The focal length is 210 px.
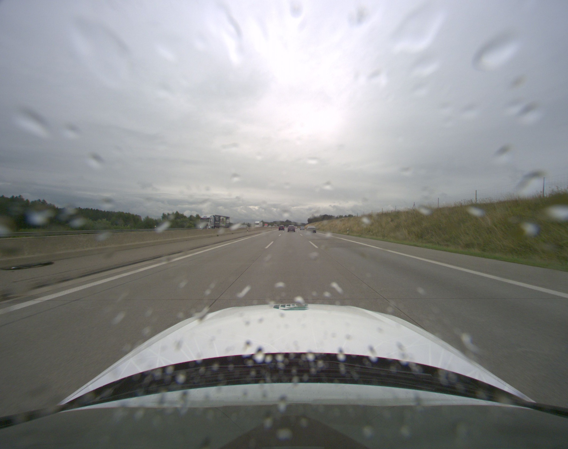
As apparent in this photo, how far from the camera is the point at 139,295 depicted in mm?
4715

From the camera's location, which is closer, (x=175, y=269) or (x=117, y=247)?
(x=175, y=269)

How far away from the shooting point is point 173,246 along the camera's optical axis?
46.9 feet

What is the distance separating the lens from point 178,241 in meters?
16.6

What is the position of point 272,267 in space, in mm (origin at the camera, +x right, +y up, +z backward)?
(-577, -1584, -7753)

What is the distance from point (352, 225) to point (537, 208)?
34.4 meters

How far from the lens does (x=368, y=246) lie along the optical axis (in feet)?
47.1

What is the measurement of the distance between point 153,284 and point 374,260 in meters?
7.94

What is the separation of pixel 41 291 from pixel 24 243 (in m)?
3.53

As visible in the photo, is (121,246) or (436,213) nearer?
(121,246)

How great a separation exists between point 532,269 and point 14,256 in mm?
16795

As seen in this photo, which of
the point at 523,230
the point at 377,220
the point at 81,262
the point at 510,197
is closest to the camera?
the point at 81,262

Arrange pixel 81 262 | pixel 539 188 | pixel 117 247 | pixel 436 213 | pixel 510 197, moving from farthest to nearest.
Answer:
pixel 436 213 → pixel 510 197 → pixel 539 188 → pixel 117 247 → pixel 81 262

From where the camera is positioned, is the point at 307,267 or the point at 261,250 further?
the point at 261,250

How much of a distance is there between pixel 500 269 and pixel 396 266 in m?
3.11

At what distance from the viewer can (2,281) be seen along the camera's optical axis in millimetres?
5548

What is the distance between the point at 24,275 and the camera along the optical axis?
6.15 m

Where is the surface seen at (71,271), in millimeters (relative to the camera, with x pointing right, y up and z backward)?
(-7043, -1559, -6900)

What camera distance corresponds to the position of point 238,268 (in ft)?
24.9

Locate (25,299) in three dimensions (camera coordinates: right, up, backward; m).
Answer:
(-5.67, -1.62, -4.60)

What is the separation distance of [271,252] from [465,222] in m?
16.8

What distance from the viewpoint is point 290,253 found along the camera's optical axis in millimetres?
11384

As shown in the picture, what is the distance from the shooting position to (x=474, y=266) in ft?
24.8
